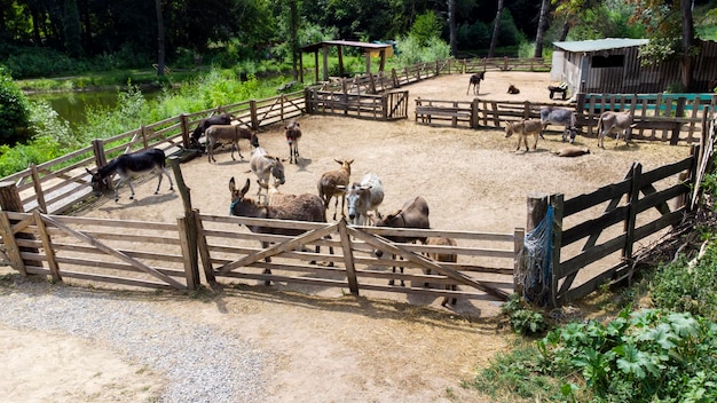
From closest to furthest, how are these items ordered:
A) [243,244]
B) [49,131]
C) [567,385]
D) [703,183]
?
[567,385]
[703,183]
[243,244]
[49,131]

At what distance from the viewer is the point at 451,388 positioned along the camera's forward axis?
4.95 meters

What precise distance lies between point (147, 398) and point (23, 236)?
4856 millimetres

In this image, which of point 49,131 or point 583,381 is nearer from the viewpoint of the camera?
point 583,381

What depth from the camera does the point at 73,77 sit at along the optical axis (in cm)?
4291

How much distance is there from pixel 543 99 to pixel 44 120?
853 inches

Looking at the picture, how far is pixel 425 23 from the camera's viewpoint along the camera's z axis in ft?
143

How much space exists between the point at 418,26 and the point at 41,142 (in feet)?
109

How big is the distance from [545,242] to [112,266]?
20.8ft

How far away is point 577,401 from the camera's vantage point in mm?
4426

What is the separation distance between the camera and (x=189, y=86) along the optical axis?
1174 inches

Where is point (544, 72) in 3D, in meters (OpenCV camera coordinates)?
(12.83, -8.89, 35.09)

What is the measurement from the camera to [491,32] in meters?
54.0

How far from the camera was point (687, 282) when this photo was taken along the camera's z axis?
5598 mm

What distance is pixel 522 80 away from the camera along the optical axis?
31297 mm

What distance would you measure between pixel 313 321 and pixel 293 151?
10.1m

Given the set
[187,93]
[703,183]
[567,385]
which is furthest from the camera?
[187,93]

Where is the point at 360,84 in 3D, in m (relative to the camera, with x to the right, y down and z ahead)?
(0.09, -5.95, 25.81)

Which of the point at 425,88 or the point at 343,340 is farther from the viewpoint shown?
the point at 425,88

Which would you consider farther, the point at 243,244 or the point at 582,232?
the point at 243,244

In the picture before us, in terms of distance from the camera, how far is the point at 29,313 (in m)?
7.14

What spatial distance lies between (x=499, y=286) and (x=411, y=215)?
2068mm

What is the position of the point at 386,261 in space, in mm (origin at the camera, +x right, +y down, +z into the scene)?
(381, 816, 6902)
